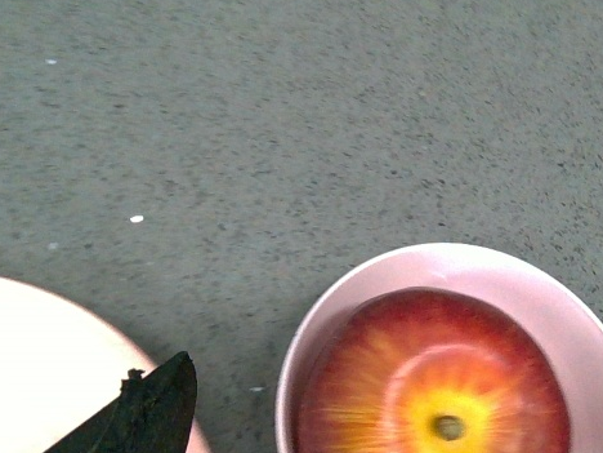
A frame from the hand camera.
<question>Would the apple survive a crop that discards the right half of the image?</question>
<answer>No.</answer>
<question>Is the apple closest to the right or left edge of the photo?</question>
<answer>Right.</answer>
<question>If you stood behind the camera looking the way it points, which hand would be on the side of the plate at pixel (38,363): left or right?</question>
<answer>Left.</answer>
